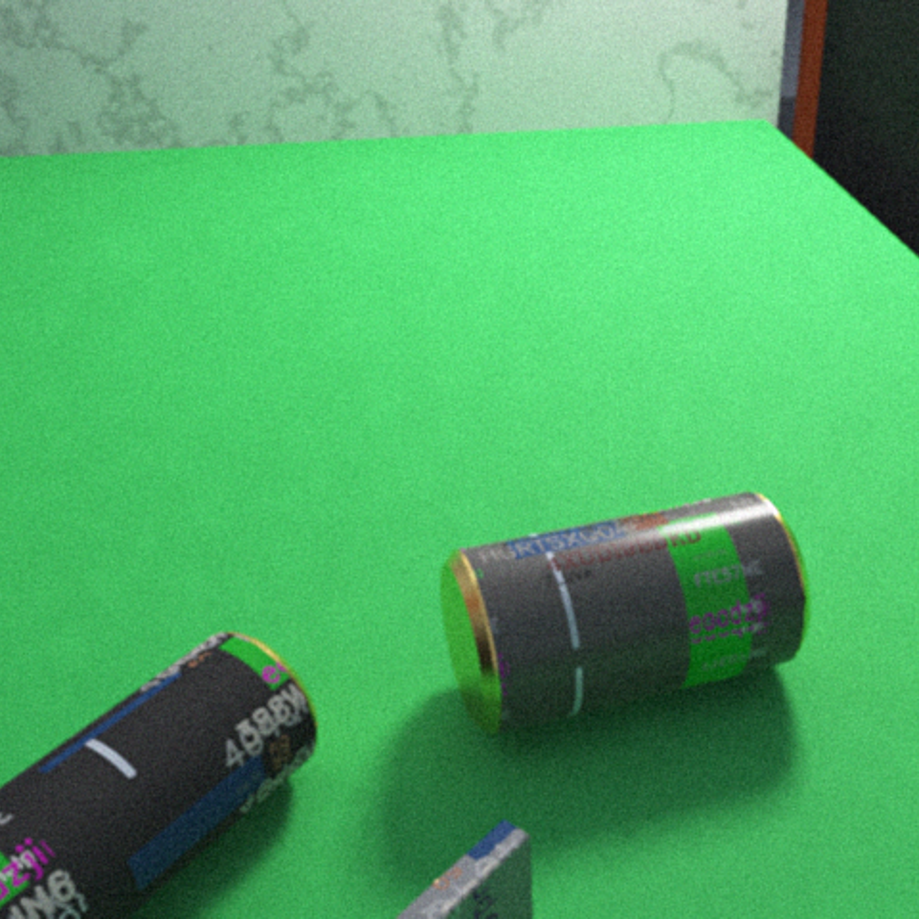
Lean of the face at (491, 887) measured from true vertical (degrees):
1
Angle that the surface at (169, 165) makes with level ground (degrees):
0
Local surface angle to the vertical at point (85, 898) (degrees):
16
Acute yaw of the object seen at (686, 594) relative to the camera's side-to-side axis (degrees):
15
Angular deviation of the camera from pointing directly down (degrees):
59
